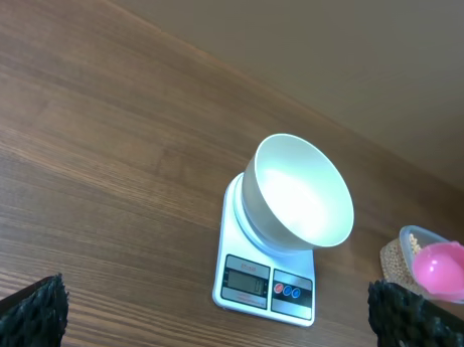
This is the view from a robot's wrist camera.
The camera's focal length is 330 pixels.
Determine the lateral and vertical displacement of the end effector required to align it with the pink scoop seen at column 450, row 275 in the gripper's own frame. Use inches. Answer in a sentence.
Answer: To center the pink scoop seen at column 450, row 275 on the tool axis, the gripper moves 11.2 inches right and 8.5 inches down.
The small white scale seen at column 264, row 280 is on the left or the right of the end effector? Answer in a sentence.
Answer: Relative to the gripper, the small white scale seen at column 264, row 280 is on the right.
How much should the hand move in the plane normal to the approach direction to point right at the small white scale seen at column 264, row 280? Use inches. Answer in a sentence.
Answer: The sideways and vertical offset from the gripper's axis to the small white scale seen at column 264, row 280 is 1.9 inches right and 9.0 inches down.
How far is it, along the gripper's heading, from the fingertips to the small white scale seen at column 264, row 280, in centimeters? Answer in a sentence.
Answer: Along where the gripper points, the separation between its tips and the small white scale seen at column 264, row 280 is 25.2 centimeters.
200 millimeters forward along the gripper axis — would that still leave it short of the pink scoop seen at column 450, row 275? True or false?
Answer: True
